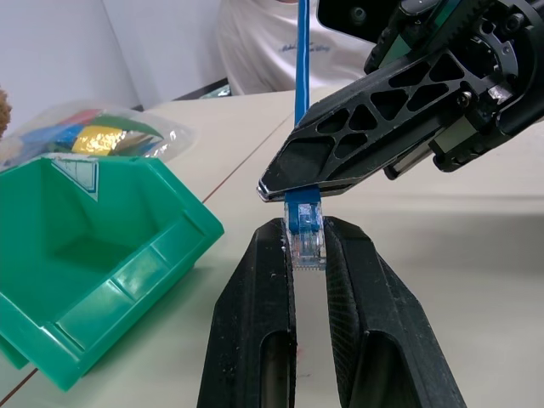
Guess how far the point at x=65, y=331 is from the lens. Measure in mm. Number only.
149
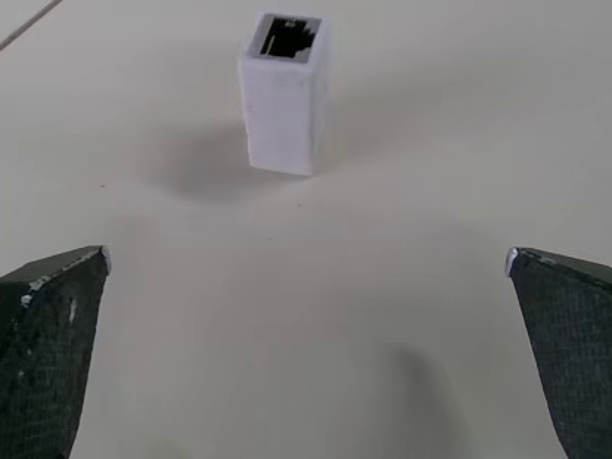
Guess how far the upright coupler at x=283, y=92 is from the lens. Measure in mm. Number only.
125
